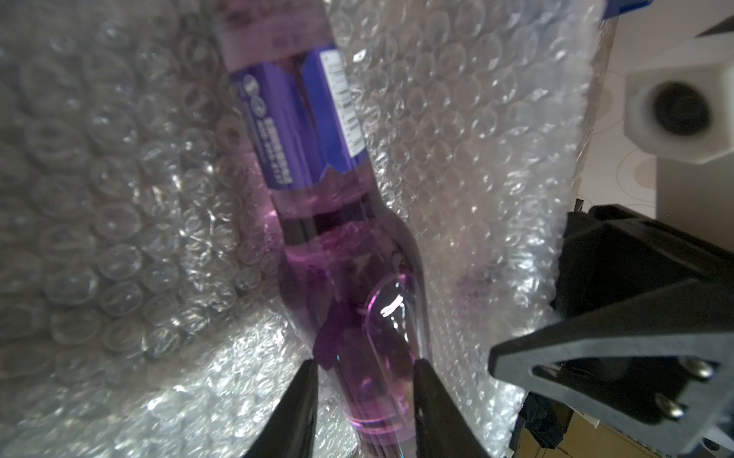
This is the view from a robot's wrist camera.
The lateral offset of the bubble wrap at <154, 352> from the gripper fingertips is 71 mm to the left.
